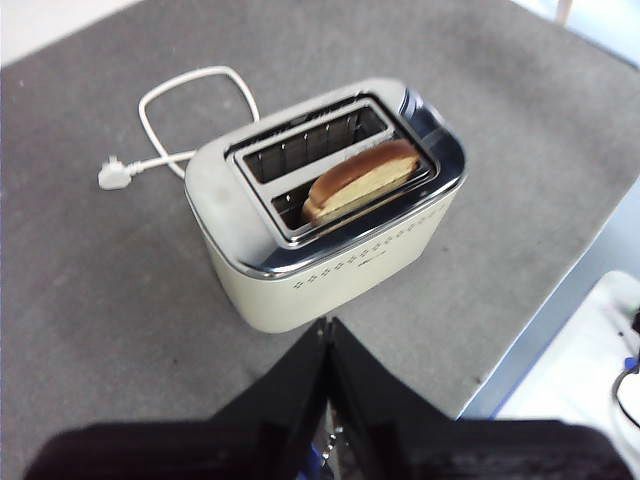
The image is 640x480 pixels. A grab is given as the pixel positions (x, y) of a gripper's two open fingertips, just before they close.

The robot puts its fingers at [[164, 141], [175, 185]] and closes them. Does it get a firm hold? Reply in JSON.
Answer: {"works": false, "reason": "misses"}

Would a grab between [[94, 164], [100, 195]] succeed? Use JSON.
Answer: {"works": false, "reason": "slips"}

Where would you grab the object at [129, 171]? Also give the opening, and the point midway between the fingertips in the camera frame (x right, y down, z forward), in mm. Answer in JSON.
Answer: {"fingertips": [[123, 157], [129, 188]], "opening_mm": 51, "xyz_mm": [-259, -87, 587]}

